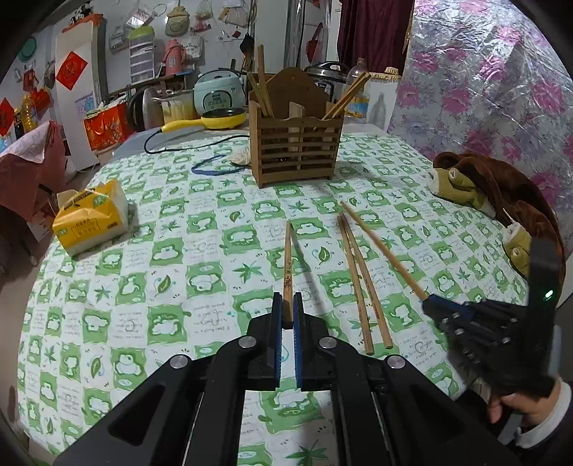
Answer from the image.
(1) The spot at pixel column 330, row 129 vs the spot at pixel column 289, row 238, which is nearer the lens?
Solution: spot at pixel column 289, row 238
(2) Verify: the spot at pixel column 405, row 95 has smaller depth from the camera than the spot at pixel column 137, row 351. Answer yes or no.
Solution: No
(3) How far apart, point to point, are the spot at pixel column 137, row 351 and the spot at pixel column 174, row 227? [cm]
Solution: 17.4
